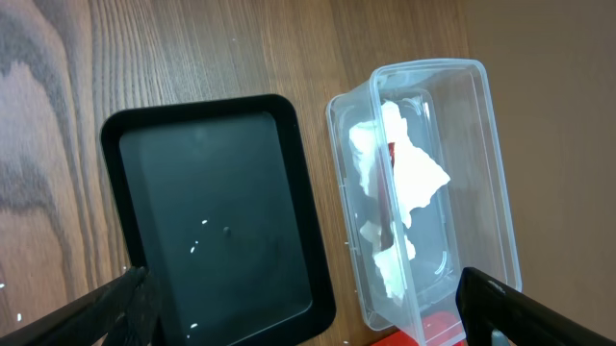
<question>Estimate depth: point (506, 251). Use centimetres.</question>
<answer>about 41.3cm</answer>
<question>Estimate the distance between the camera and point (236, 216). Use centimetres.</question>
<answer>about 35.2cm</answer>
<question>How far does the camera sit from point (525, 327) (centimetres)?</question>
<answer>about 6.6cm</answer>
